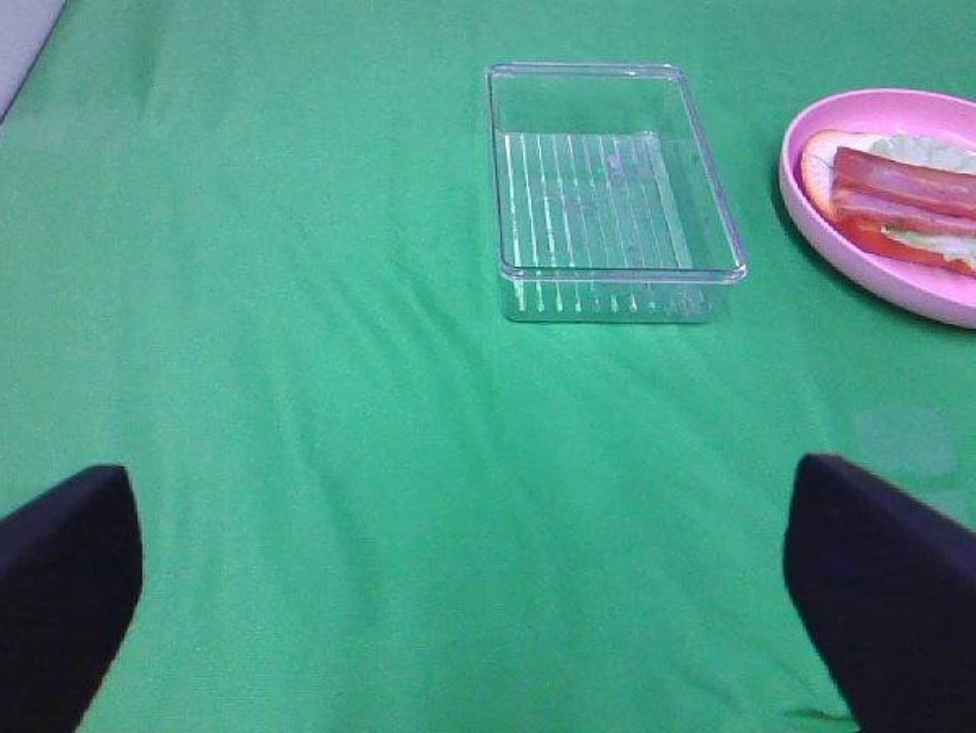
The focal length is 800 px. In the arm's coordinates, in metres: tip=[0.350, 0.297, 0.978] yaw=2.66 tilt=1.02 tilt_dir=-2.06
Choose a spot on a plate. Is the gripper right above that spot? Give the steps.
Plate: pixel (950, 298)
Going straight down, the gripper lands: below the picture
Gap right in the picture ≈ 0.283 m
Gap up in the picture ≈ 0.231 m
Picture right, in the arm's axes = (cos(yaw), sin(yaw)) = (cos(2.66), sin(2.66)) = (-0.886, 0.463)
Picture up, in the arm's axes = (-sin(yaw), cos(yaw)) = (-0.463, -0.886)
Move = gap right × picture right + gap up × picture up = 0.283 × (-0.886, 0.463) + 0.231 × (-0.463, -0.886) = (-0.358, -0.074) m
Goal = tip + move = (0.350, 0.297) + (-0.358, -0.074) = (-0.008, 0.223) m
Distance to move = √((-0.358)² + (-0.074)²) = 0.366 m
Lined up (within 0.02 m)? 0.366 ≥ 0.02, so no
